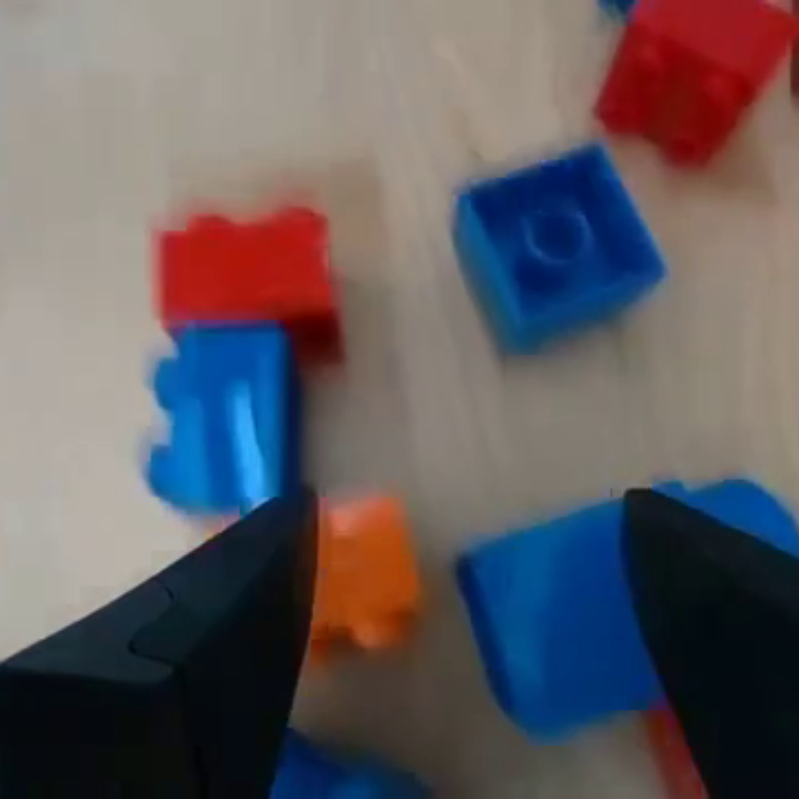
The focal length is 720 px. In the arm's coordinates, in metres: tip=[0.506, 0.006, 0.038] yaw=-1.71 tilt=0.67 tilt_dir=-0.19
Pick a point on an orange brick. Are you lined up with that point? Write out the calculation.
Orange brick: at (360, 564)
Spot straight below the gripper: (449, 560)
Error right in the picture ≈ -0.017 m
Error up in the picture ≈ -0.004 m
Picture right, in the arm's axes = (cos(yaw), sin(yaw)) = (cos(-1.71), sin(-1.71)) = (-0.139, -0.990)
Picture up, in the arm's axes = (-sin(yaw), cos(yaw)) = (0.990, -0.139)
Move = error right * picture right + error up * picture up = -0.017 * (-0.139, -0.990) + (-0.004) * (0.990, -0.139) = (-0.002, 0.017) m
Target = tip + move = (0.506, 0.006) + (-0.002, 0.017) = (0.504, 0.023) m
Length of the move = sqrt((-0.002)^2 + 0.017^2) = 0.017 m
Lined up (within 0.02 m)? 0.017 < 0.02, so yes
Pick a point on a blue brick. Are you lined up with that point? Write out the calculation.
Blue brick: at (578, 604)
Spot straight below the gripper: (449, 560)
Error right in the picture ≈ 0.018 m
Error up in the picture ≈ -0.011 m
Picture right, in the arm's axes = (cos(yaw), sin(yaw)) = (cos(-1.71), sin(-1.71)) = (-0.139, -0.990)
Picture up, in the arm's axes = (-sin(yaw), cos(yaw)) = (0.990, -0.139)
Move = error right * picture right + error up * picture up = 0.018 * (-0.139, -0.990) + (-0.011) * (0.990, -0.139) = (-0.013, -0.016) m
Target = tip + move = (0.506, 0.006) + (-0.013, -0.016) = (0.493, -0.010) m
Length of the move = sqrt((-0.013)^2 + (-0.016)^2) = 0.021 m
Lined up (within 0.02 m)? 0.021 >= 0.02, so no
